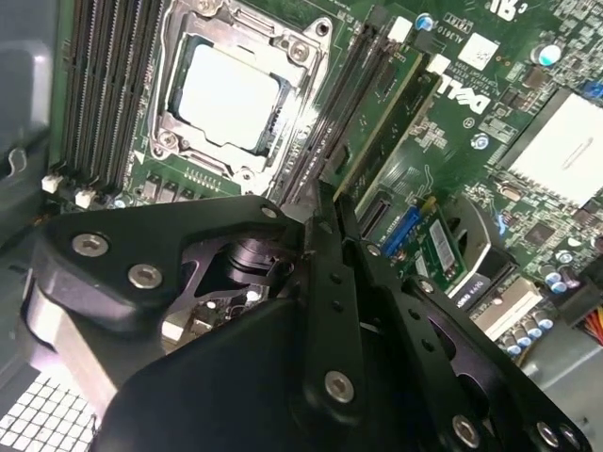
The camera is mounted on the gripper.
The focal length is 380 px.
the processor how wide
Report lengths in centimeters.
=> 4.4
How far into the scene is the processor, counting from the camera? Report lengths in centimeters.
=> 18.2
